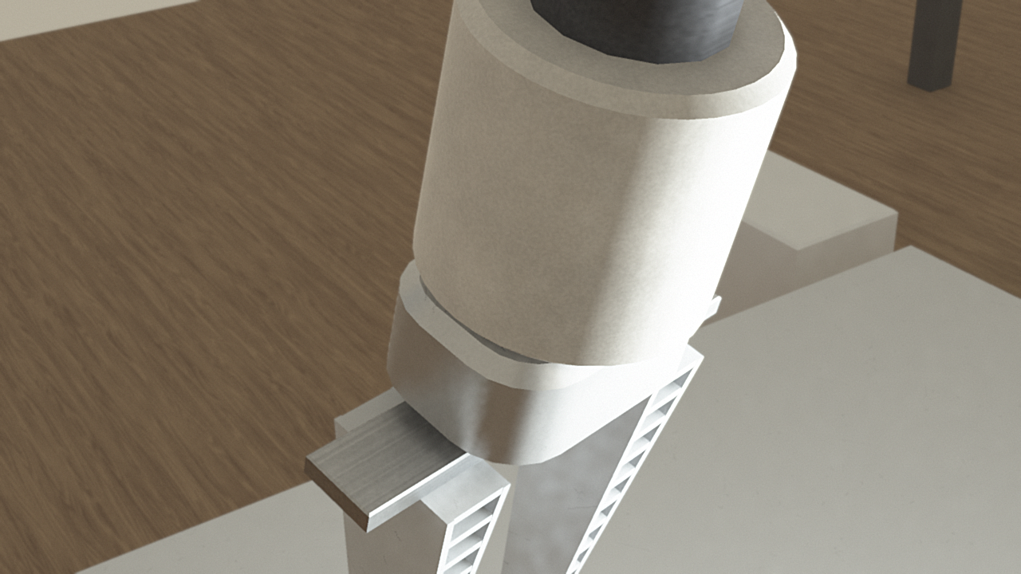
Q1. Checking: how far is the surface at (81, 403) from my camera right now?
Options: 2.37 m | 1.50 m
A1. 2.37 m

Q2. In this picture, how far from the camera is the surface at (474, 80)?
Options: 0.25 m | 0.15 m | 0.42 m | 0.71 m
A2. 0.25 m

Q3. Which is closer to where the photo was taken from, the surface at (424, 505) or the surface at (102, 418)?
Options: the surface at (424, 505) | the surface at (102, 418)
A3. the surface at (424, 505)

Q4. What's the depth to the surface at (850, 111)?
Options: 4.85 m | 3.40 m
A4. 3.40 m

